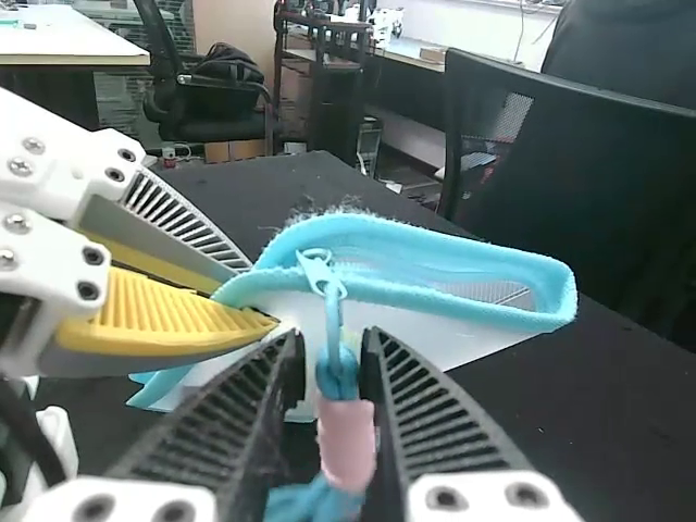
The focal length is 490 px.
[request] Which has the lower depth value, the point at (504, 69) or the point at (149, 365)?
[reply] The closer one is the point at (149, 365).
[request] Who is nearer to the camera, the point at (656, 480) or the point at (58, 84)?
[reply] The nearer one is the point at (656, 480).
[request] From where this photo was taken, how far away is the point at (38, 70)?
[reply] About 146 cm from the camera.
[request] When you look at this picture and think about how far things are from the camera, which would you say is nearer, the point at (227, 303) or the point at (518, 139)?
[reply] Looks like the point at (227, 303).
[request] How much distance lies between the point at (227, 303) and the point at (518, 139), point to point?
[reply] Approximately 66 cm.
